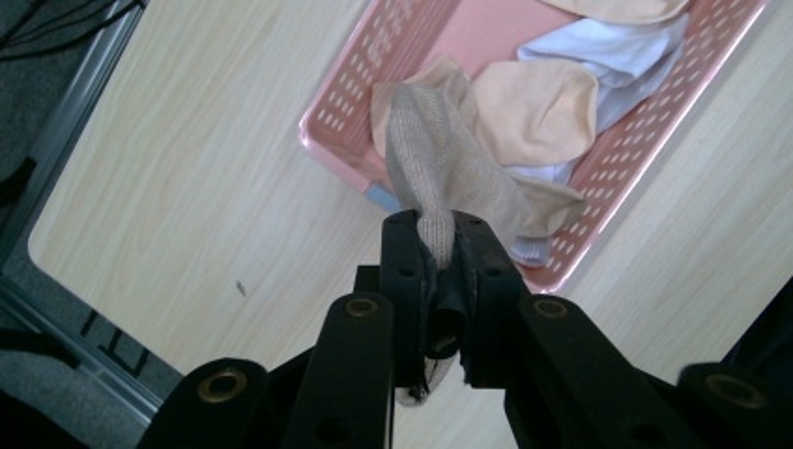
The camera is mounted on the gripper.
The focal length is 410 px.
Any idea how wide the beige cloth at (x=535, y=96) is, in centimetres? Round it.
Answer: ~9cm
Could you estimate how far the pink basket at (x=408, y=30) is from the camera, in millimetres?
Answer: ~340mm
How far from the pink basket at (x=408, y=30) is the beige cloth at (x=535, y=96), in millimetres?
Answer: ~120mm
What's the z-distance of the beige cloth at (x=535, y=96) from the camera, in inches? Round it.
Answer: ~12in
